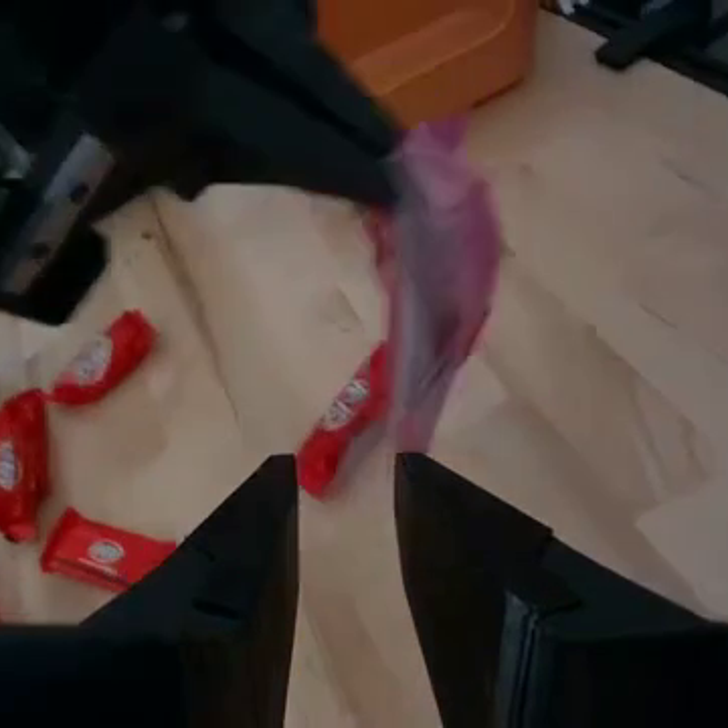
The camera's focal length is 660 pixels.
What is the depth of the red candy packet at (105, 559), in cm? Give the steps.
True span ≈ 3.1 cm
Edge pixels: (97, 586), (115, 528)
Span in the image = √((115 - 97)² + (586 - 528)²) = 61 px
Distance = focal length · true span / span in the image = 660 · 3.1 / 61 = 33.5 cm
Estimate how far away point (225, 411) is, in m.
0.39
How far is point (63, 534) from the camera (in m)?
0.37
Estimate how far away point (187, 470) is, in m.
0.38
